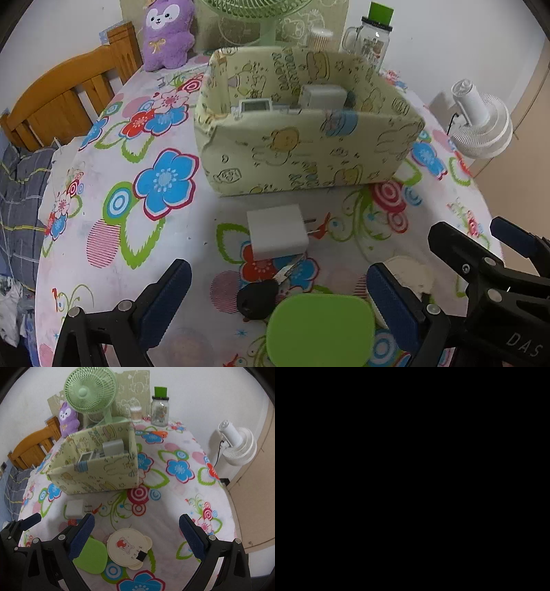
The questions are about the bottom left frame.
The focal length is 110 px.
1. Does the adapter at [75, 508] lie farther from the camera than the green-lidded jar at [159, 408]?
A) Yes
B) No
B
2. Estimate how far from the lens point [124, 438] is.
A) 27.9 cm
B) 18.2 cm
A
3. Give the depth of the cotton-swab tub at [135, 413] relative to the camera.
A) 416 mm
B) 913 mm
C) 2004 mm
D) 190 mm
A
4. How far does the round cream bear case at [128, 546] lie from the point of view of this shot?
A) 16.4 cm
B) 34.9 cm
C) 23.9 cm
A
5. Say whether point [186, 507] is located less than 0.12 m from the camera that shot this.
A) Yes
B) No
B
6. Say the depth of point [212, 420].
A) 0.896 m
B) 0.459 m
B
